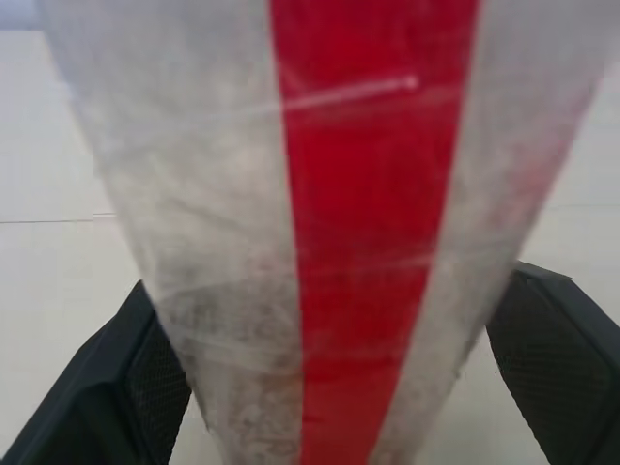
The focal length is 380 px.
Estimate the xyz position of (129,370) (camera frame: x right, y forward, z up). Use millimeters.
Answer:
(-28, 59, -21)

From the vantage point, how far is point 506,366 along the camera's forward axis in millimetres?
82

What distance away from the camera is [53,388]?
0.058 metres

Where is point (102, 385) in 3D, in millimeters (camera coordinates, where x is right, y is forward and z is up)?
(-31, 57, -23)

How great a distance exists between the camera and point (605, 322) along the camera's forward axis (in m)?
0.066

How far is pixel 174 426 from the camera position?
0.242ft

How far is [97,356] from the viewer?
0.193ft

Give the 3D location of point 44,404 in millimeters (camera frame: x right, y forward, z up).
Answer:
(-40, 57, -26)

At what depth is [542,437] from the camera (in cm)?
7.3

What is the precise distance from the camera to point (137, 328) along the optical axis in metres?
0.064

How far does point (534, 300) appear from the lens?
0.072 meters

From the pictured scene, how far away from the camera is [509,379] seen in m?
0.082
